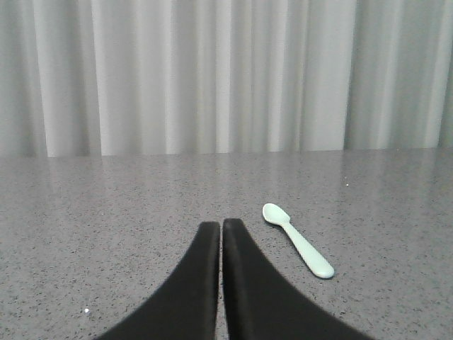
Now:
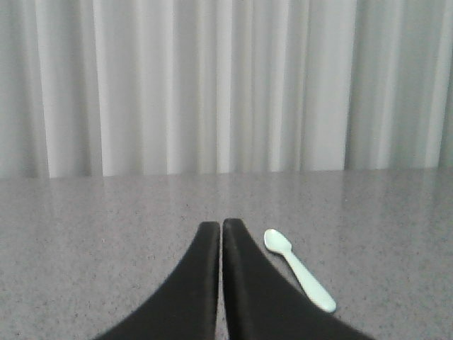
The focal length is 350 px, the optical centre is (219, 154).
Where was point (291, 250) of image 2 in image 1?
[289, 222]
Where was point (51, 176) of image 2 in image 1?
[49, 156]
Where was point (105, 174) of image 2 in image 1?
[103, 154]
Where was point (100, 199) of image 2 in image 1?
[98, 177]
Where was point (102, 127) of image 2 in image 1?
[100, 107]
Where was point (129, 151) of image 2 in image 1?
[127, 131]
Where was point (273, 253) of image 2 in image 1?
[272, 225]
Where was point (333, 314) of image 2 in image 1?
[331, 279]
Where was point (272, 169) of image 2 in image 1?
[271, 149]
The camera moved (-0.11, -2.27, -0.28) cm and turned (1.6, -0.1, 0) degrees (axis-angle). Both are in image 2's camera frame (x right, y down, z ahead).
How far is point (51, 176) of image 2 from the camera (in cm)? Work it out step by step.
Match in image 1: (49, 156)
Lens distortion: small
With the camera's turn undone = (49, 156) rotated by (-1.6, 0.1, 0) degrees = (50, 166)
Shift in y = 166 - 176 = -10 px
Pixels from centre = 166 - 154 = 12 px
Depth = (focal length × move down - pixels from centre × move ahead) / shift = (350 × (-2.27) - 12 × (-0.28)) / (-10) = (-794.5 - (-3.36)) / (-10) = -791.14 / (-10) = 79.1 cm
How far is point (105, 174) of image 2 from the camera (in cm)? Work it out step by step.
Match in image 1: (103, 154)
Lens distortion: small
With the camera's turn undone = (103, 154) rotated by (-1.6, 0.1, 0) degrees = (104, 164)
Shift in y = 164 - 174 = -10 px
Pixels from centre = 164 - 154 = 10 px
Depth = (focal length × move down - pixels from centre × move ahead) / shift = (350 × (-2.27) - 10 × (-0.28)) / (-10) = (-794.5 - (-2.8)) / (-10) = -791.7 / (-10) = 79.2 cm
